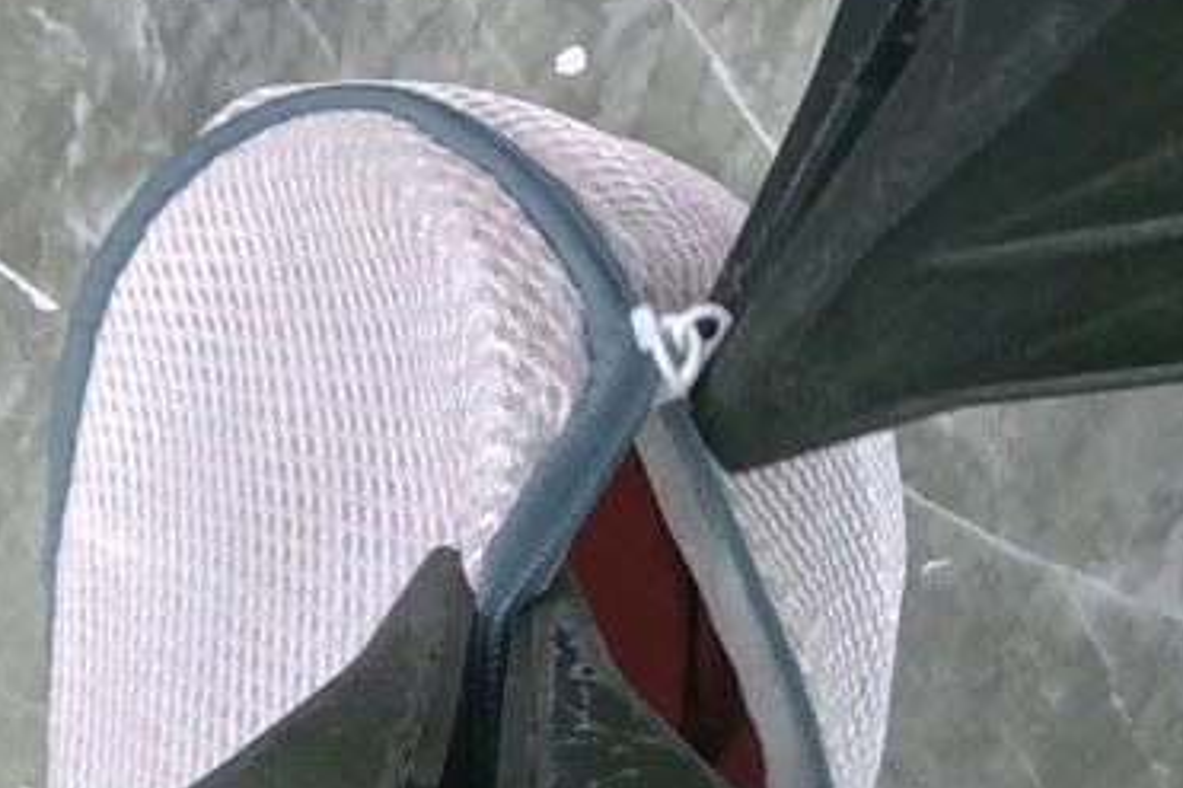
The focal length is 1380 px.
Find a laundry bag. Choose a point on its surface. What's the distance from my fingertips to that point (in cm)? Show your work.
Where the fingertips would meet: at (510, 582), depth ≈ 14.9 cm
Laundry bag: at (396, 330), depth ≈ 16.6 cm
Ahead = object depth - fingertip depth = 16.6 - 14.9 = 1.7 cm
Right of the fingertips ≈ -1.4 cm
Down from the fingertips ≈ -2.8 cm
Straight-line distance = √(ahead² + right² + down²) = √(1.7² + (-1.4)² + (-2.8)²) = 3.6 cm
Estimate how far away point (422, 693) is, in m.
0.101
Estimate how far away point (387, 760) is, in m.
0.089
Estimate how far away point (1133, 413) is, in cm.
30.6
